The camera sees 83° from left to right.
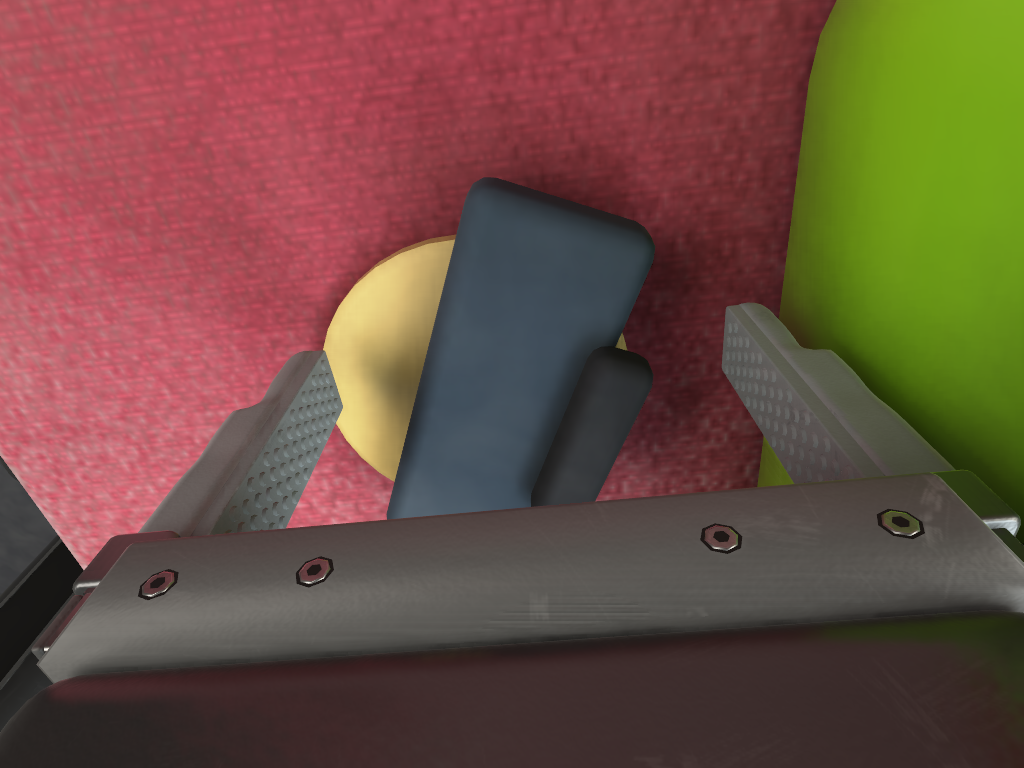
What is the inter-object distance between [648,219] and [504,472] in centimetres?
8.6

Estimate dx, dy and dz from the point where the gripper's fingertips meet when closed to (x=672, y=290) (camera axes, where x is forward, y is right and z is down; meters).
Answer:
(0.010, 0.045, -0.021)

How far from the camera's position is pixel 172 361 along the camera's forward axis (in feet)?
0.618

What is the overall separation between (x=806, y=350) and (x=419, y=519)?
0.096m

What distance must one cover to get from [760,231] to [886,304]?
2.17 inches

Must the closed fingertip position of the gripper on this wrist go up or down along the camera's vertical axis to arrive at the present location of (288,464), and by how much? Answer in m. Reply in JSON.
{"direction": "down", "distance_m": 0.026}

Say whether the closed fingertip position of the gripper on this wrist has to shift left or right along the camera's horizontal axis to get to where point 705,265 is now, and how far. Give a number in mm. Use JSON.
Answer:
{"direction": "right", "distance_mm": 54}

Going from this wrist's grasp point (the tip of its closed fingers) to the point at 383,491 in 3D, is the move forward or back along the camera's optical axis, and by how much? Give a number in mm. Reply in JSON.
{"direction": "forward", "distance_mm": 53}

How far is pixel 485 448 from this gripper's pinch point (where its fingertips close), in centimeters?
3.0

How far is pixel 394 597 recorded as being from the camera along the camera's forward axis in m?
0.067

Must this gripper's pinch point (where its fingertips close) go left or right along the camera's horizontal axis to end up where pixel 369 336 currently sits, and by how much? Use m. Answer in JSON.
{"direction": "left", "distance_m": 0.047}

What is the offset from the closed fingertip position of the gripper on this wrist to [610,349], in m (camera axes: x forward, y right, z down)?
(-0.012, 0.022, -0.002)

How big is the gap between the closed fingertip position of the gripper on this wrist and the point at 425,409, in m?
0.032

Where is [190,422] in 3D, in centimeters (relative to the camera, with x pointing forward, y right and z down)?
(20.1, -11.3, 1.3)

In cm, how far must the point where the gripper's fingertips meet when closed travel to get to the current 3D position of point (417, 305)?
3.6

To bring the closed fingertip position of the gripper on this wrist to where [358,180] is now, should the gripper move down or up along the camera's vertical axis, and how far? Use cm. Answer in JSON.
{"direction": "up", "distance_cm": 4.9}

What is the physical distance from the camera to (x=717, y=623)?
6.1 centimetres

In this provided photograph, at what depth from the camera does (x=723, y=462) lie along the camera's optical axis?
20.7 cm

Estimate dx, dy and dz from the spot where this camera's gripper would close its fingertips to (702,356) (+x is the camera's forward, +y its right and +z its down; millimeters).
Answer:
(22, 58, -2)

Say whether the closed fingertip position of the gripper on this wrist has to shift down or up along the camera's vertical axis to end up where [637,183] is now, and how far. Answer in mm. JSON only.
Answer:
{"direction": "up", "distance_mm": 48}
